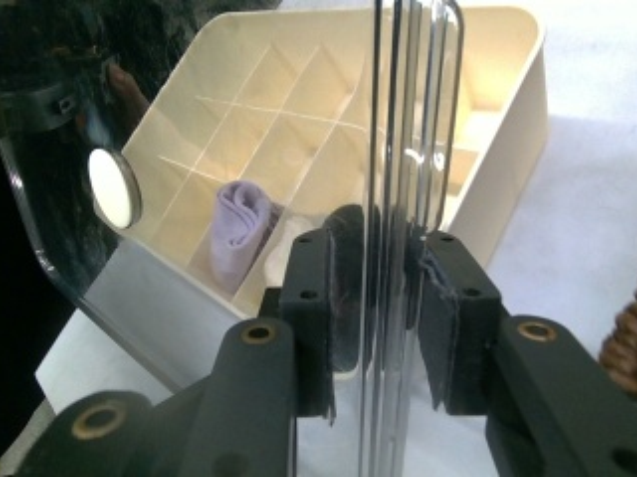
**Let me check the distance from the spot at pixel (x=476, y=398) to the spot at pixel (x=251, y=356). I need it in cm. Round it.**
~4 cm

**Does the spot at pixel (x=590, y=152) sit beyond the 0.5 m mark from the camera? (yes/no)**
no

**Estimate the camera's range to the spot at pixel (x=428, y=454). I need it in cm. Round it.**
~21 cm

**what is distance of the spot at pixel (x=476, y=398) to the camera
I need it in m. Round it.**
~0.08 m

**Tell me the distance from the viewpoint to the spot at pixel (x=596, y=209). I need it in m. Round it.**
~0.22 m

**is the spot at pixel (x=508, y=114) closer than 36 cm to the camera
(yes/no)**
yes

